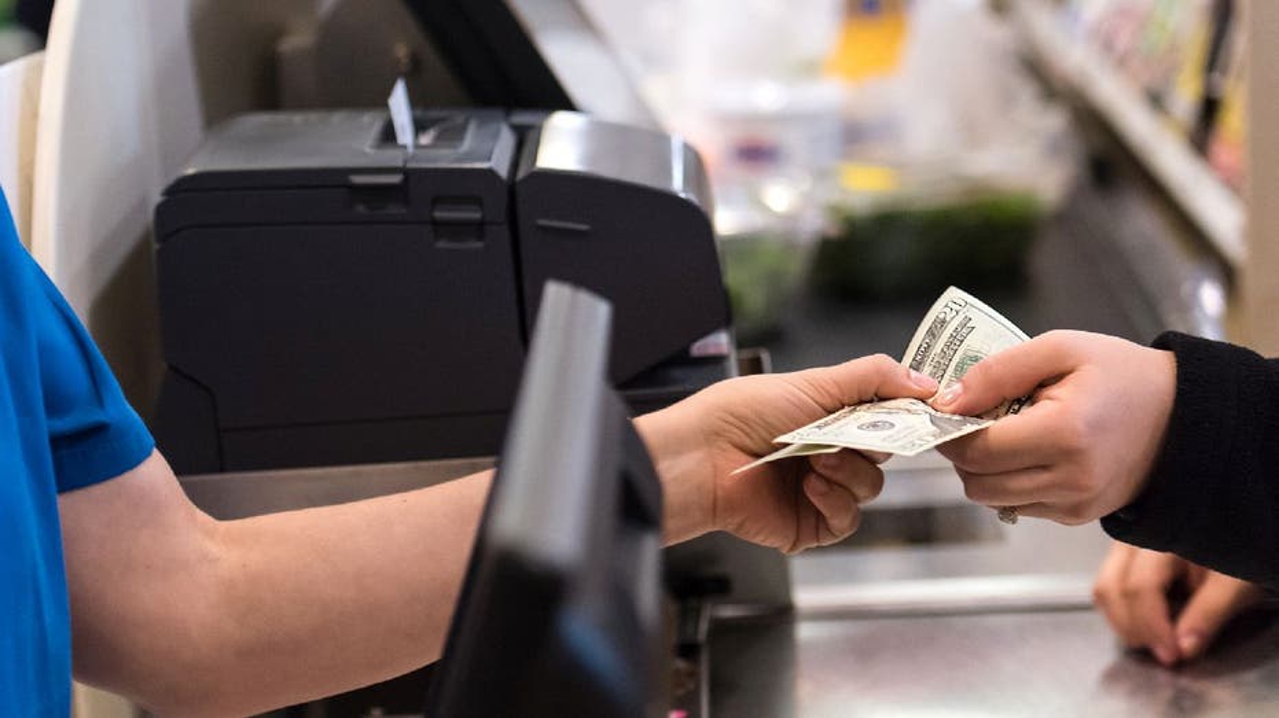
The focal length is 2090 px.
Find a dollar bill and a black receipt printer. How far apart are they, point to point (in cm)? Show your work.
Dollar bill: at (915, 419), depth ≈ 93.3 cm
Black receipt printer: at (416, 278), depth ≈ 113.7 cm
Difference across the image ≈ 25.5 cm
Depth difference = 113.7 - 93.3 = 20.4 cm
Distance = √(difference across the image² + depth difference²) = √(25.5² + 20.4²) = 32.7 cm
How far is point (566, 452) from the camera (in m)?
0.67
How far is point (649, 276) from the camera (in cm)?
113.2
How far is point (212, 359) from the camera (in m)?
1.14
